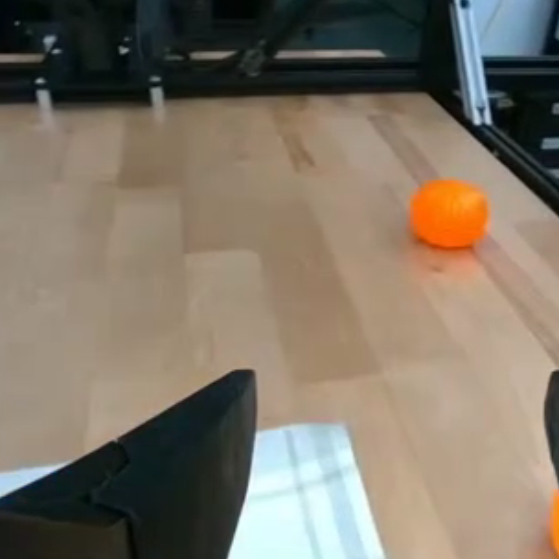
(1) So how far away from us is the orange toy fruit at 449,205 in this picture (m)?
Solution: 0.394 m
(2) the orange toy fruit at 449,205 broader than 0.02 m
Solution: yes
